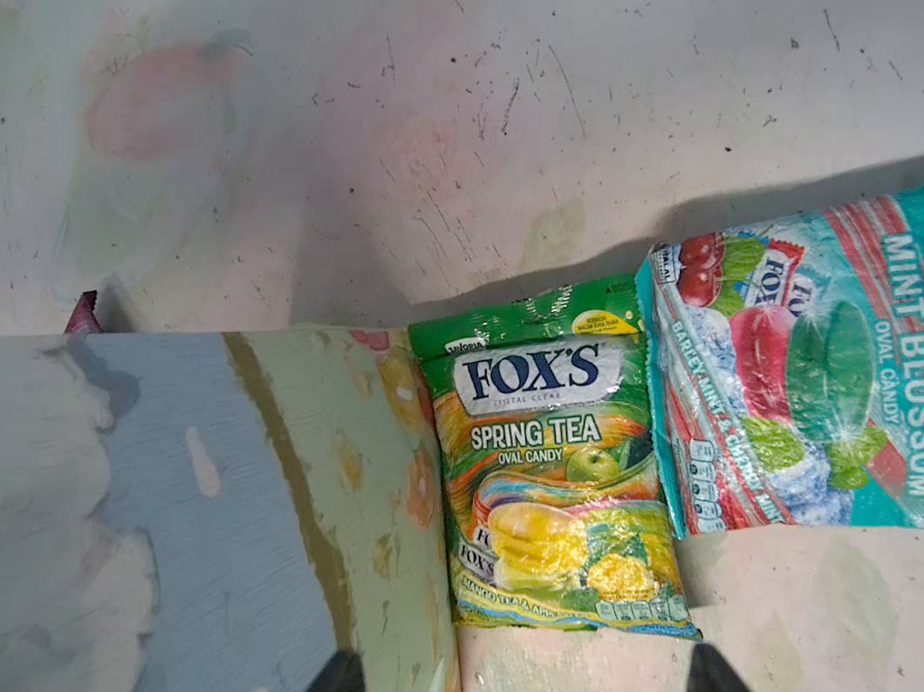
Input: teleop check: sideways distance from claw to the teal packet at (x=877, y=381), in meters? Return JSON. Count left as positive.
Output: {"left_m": -0.140}
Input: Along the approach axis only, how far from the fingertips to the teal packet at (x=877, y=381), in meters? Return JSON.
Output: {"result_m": 0.132}
